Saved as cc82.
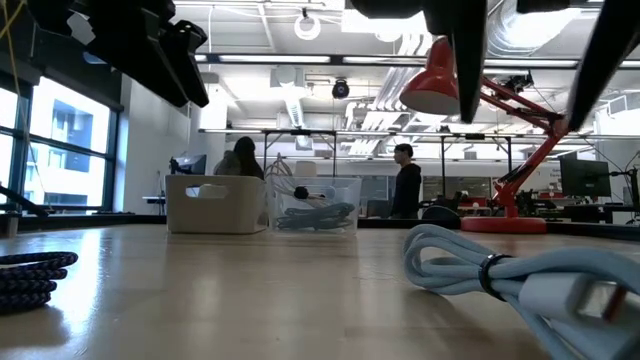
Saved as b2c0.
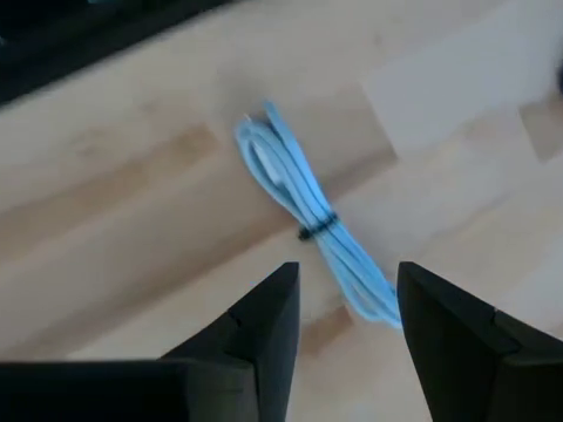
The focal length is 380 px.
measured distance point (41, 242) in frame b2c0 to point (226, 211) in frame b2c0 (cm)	7.3
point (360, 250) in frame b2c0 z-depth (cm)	16.0
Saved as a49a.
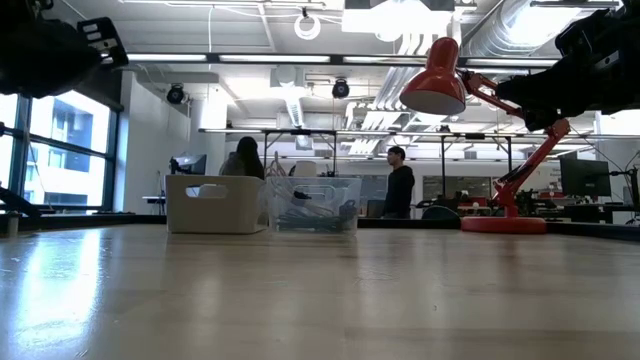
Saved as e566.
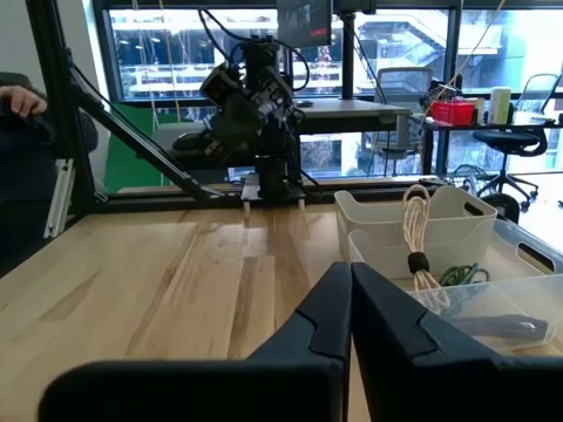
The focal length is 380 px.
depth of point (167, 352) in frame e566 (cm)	37.4
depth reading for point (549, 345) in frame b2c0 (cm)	5.7
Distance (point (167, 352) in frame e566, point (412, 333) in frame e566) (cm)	35.5
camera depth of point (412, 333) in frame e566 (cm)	6.3
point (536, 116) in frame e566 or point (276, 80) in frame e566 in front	point (276, 80) in frame e566
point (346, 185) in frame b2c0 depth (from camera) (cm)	17.4
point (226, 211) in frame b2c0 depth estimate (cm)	16.8
